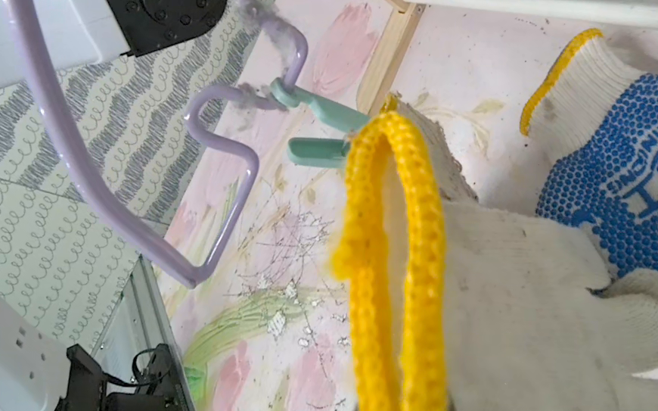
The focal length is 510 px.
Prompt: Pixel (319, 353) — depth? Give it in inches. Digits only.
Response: 17.4

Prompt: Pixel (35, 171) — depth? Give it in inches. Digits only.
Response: 29.0

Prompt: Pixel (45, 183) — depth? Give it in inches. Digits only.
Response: 29.5

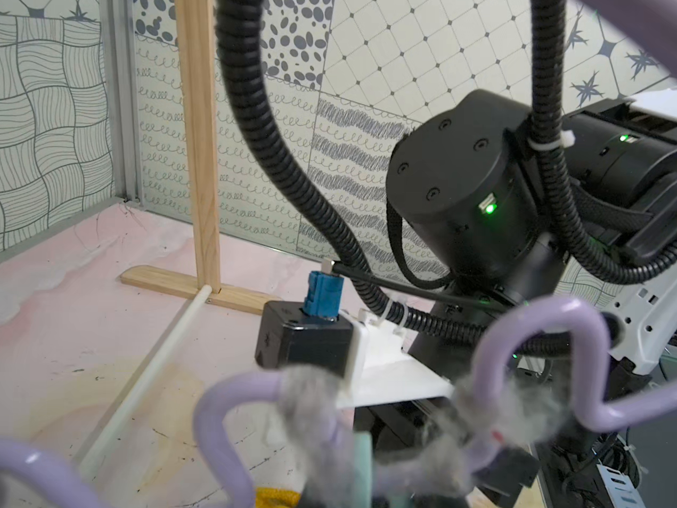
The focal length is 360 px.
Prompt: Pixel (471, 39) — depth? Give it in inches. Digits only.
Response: 20.4

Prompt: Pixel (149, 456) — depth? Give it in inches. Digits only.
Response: 13.8

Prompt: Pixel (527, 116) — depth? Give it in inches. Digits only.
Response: 5.5

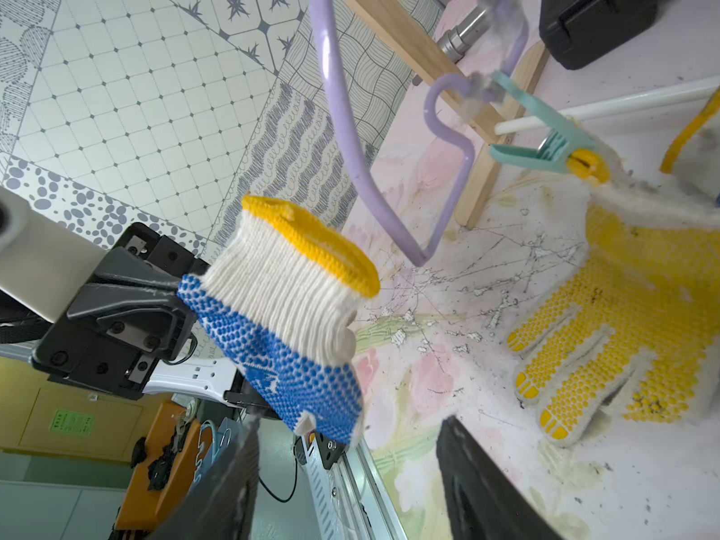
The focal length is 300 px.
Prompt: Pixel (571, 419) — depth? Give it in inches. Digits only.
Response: 8.5

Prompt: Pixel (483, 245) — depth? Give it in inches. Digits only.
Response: 13.6

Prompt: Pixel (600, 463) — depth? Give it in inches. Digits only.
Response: 8.1

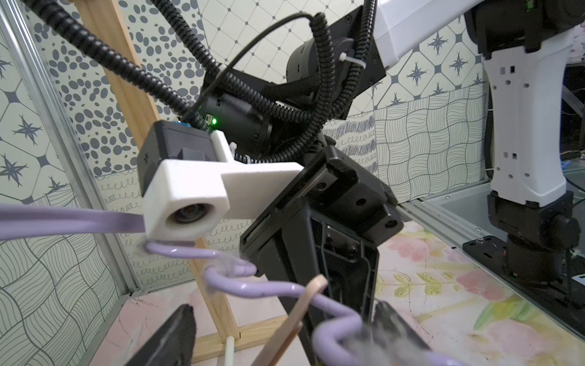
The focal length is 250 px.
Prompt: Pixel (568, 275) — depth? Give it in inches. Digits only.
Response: 14.4

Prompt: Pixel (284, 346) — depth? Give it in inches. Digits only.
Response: 3.6

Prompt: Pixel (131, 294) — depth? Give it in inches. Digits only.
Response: 23.4

